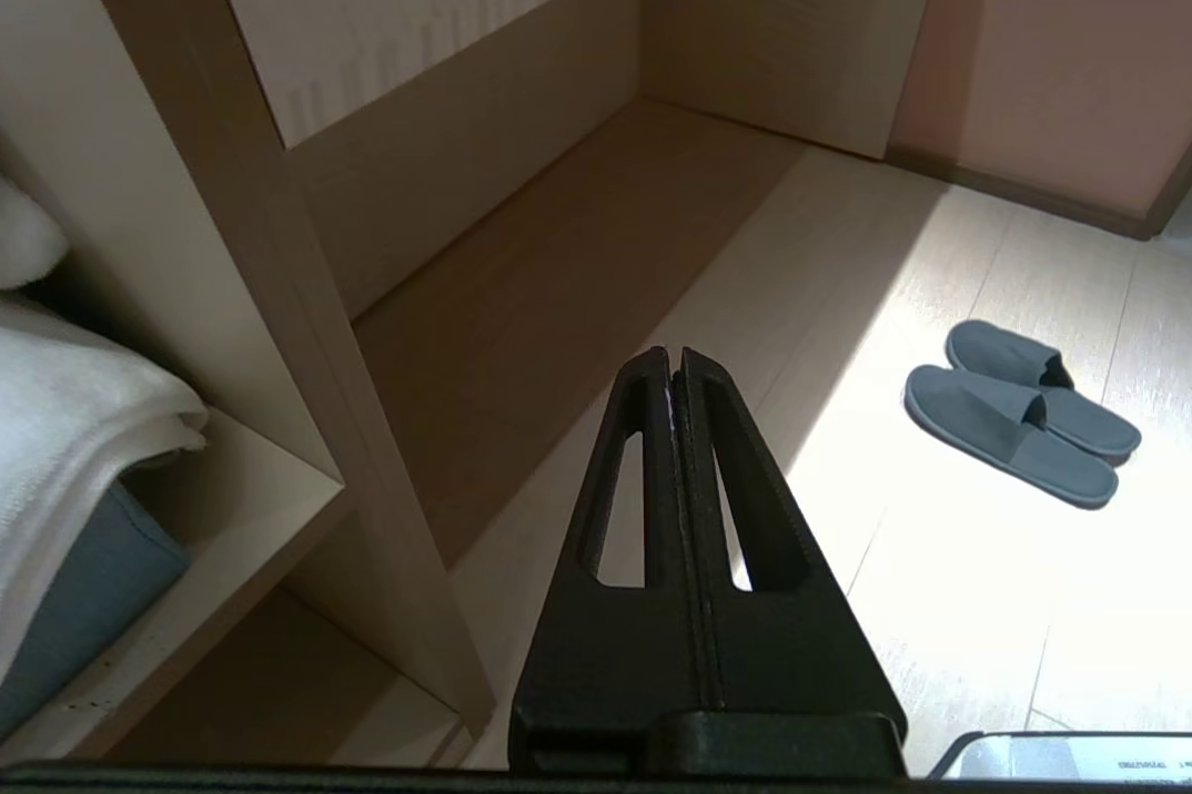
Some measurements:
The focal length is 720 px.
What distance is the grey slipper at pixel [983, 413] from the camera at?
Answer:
90.5 centimeters
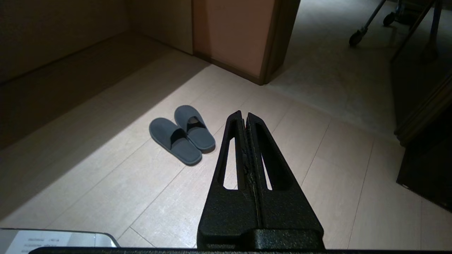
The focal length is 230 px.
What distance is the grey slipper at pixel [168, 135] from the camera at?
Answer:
87.8 centimeters
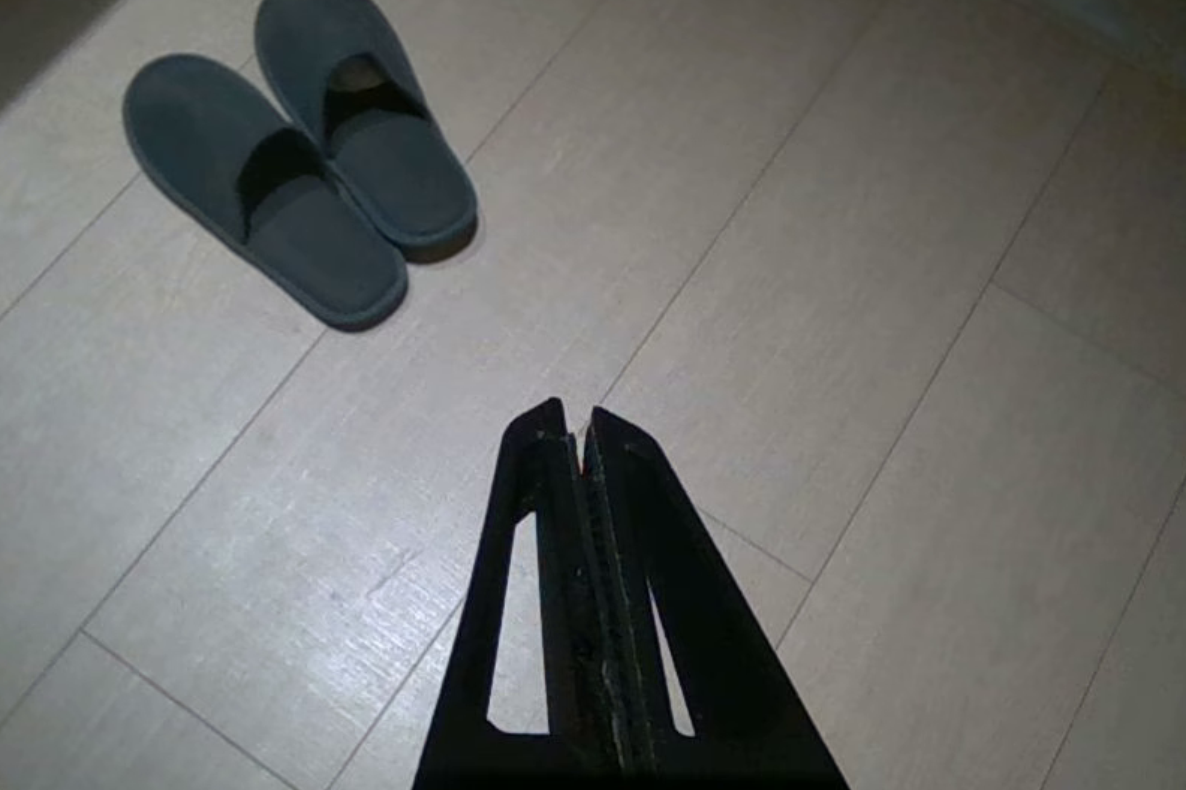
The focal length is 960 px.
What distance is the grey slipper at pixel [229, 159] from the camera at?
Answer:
68.9 centimeters
